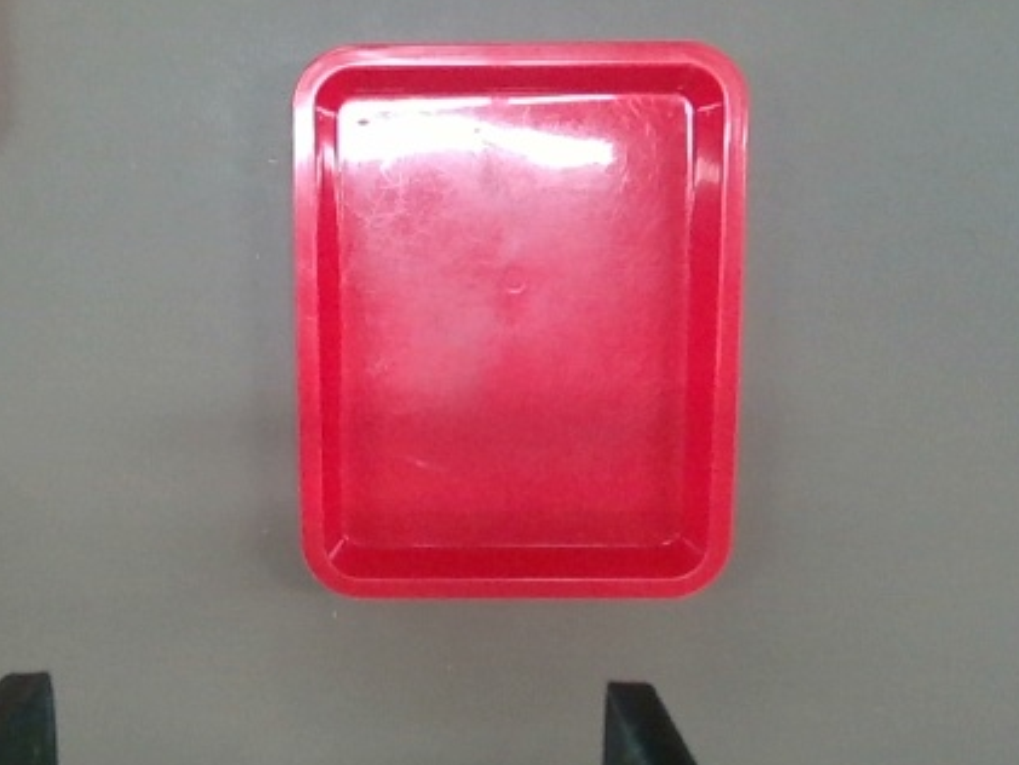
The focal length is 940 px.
Q: I'm curious how wide the tray is.
A: 10.5 inches
